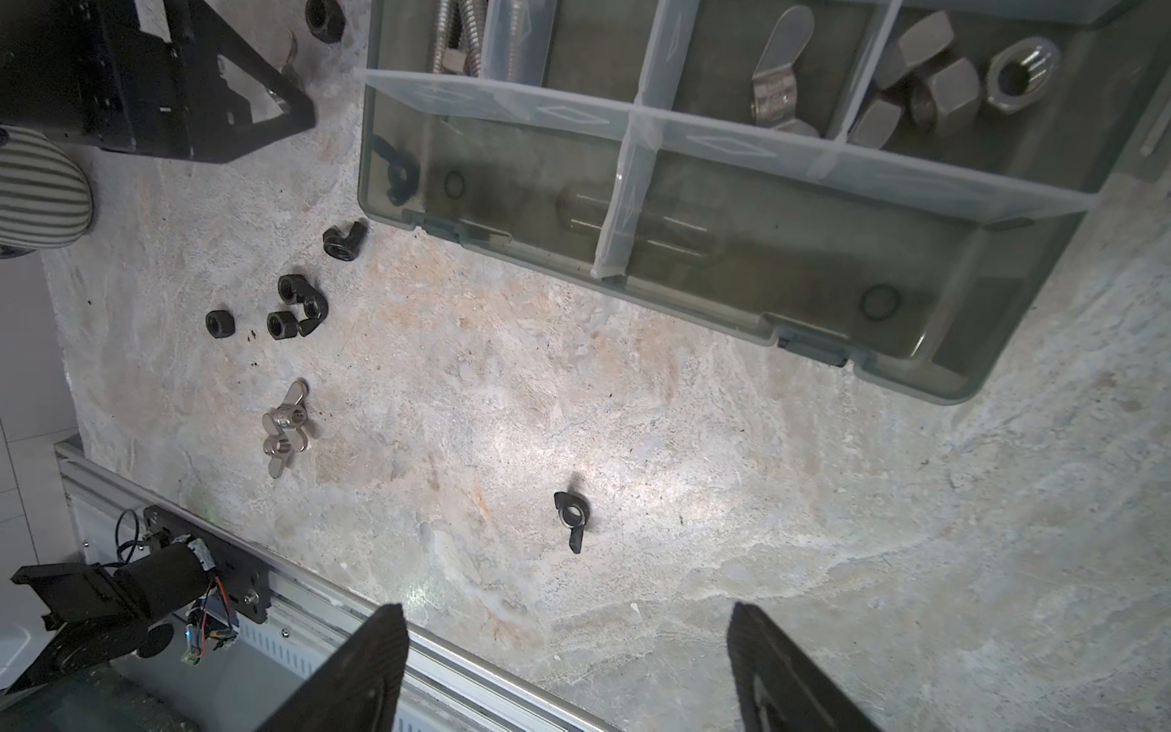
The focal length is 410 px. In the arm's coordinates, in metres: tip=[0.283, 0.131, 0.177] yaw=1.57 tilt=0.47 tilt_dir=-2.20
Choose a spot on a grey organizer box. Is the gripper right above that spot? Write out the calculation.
Grey organizer box: pixel (604, 171)
Where the gripper would land: (666, 430)
Error right in the image ≈ -0.038 m
Error up in the image ≈ 0.136 m
Image right, in the arm's axes = (cos(yaw), sin(yaw)) = (cos(1.57), sin(1.57)) = (0.001, 1.000)
Image up, in the arm's axes = (-sin(yaw), cos(yaw)) = (-1.000, 0.001)
Move = error right × image right + error up × image up = -0.038 × (0.001, 1.000) + 0.136 × (-1.000, 0.001) = (-0.136, -0.038) m
Target = tip + move = (0.283, 0.131) + (-0.136, -0.038) = (0.147, 0.093) m
Distance to move = √((-0.136)² + (-0.038)²) = 0.141 m
Lined up (within 0.02 m)? 0.141 ≥ 0.02, so no
